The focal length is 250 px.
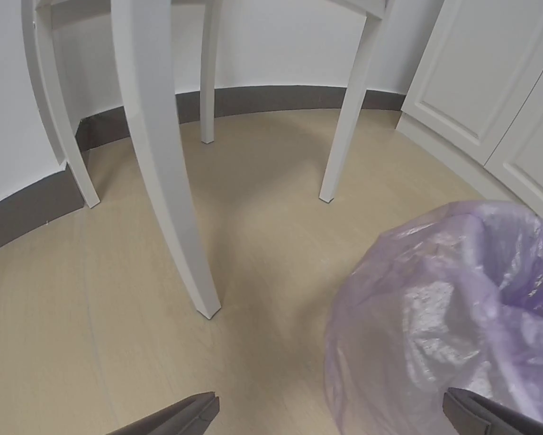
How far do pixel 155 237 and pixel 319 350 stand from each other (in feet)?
1.094

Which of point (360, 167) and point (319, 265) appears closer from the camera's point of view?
point (319, 265)

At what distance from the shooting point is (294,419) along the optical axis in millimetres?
225

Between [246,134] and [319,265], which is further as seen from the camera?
[246,134]

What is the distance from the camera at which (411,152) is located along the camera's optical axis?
79.0 centimetres

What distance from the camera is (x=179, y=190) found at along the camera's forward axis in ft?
0.636

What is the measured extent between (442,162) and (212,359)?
3.099 feet

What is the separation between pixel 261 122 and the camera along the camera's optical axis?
0.811 meters

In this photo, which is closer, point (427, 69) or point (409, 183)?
point (409, 183)

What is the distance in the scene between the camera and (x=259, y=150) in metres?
0.665

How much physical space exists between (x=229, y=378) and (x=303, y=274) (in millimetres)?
191

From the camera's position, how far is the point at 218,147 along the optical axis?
2.181 ft

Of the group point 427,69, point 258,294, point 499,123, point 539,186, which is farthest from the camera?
point 427,69

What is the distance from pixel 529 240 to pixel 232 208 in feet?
1.525

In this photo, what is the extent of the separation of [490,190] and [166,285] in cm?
93.4

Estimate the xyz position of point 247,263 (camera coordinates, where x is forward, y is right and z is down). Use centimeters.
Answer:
(39.5, -4.0, 7.2)

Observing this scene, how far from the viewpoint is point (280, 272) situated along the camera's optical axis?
1.262 feet

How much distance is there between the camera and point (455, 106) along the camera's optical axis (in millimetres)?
671

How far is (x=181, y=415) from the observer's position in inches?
2.57

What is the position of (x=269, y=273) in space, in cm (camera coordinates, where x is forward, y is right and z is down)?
(38.3, -0.4, 8.6)

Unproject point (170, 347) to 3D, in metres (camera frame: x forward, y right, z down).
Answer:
(0.291, -0.140, 0.161)

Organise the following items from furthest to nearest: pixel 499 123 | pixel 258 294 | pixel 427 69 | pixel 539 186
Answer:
pixel 427 69, pixel 499 123, pixel 539 186, pixel 258 294

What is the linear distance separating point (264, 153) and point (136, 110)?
1.723 ft
